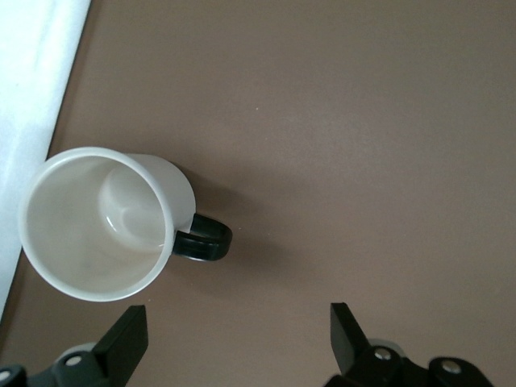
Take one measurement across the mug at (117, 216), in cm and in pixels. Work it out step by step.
Real span ≈ 9.0 cm
Opposite edges: (90, 148), (146, 286)
Span in pixels = sqrt((146 - 90)^2 + (286 - 148)^2) = 149 px
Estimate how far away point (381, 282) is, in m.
0.273
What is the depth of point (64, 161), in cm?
19.0
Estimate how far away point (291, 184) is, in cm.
26.5
